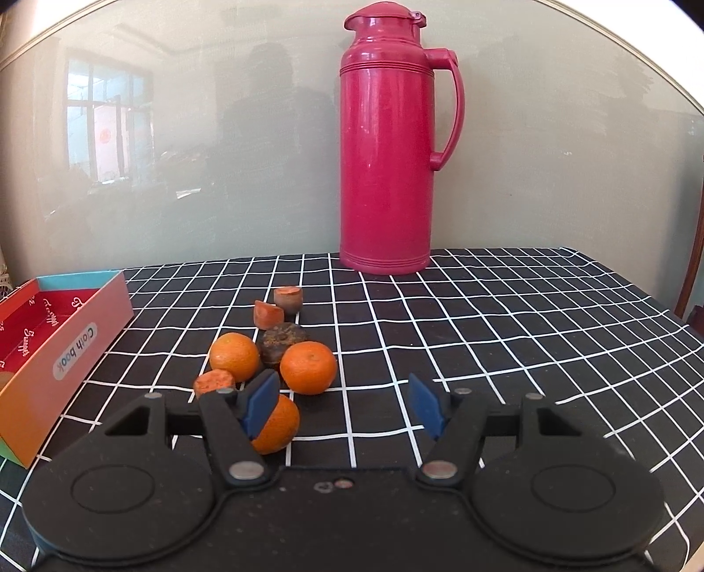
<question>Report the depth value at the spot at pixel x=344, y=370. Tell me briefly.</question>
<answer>Around 25.4 cm.</answer>
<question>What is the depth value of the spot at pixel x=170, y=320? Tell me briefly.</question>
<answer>31.9 cm.</answer>
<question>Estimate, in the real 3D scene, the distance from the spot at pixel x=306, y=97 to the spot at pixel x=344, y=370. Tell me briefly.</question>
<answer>Straight line: 40.7 cm.</answer>
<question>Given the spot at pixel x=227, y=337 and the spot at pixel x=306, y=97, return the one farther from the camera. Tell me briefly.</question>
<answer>the spot at pixel x=306, y=97</answer>
